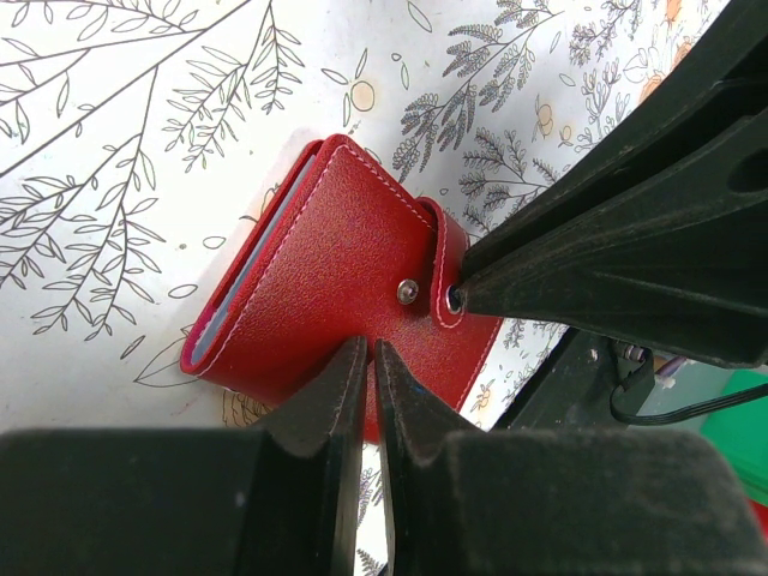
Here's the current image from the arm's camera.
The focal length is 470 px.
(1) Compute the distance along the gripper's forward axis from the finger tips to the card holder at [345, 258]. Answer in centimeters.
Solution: 1.4 cm
